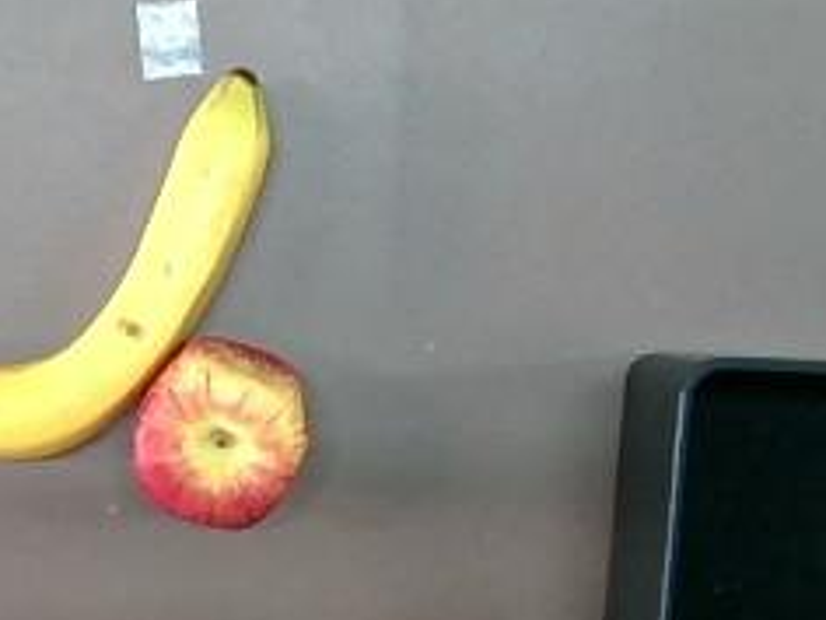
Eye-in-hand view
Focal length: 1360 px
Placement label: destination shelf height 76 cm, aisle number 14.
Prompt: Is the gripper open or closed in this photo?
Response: No gripper is visible in the photo, so its state cannot be determined.

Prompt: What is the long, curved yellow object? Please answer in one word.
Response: Banana

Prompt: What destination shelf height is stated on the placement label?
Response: The stated destination shelf height is 76 cm.

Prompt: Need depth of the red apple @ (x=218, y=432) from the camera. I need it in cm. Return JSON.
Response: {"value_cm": 49.8}

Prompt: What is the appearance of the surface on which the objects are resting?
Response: The objects are resting on a plain, greyish surface.

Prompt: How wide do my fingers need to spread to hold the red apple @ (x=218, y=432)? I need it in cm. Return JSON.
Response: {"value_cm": 6.4}

